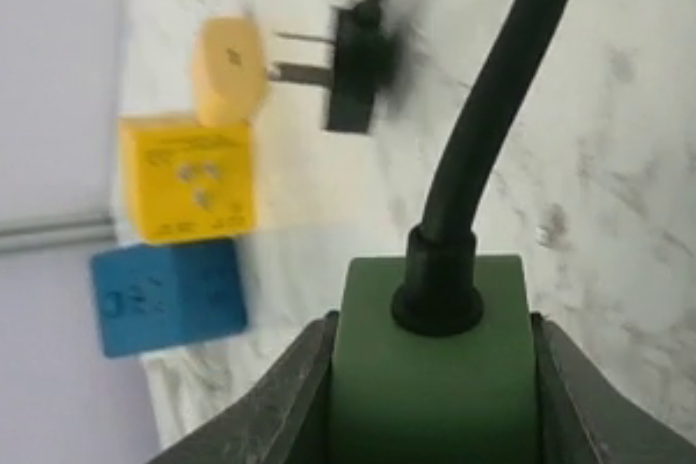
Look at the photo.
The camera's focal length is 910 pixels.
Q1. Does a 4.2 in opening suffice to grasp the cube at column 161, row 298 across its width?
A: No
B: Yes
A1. B

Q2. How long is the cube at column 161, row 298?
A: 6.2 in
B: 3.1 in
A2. B

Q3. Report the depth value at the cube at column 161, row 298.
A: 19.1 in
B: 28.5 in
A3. A

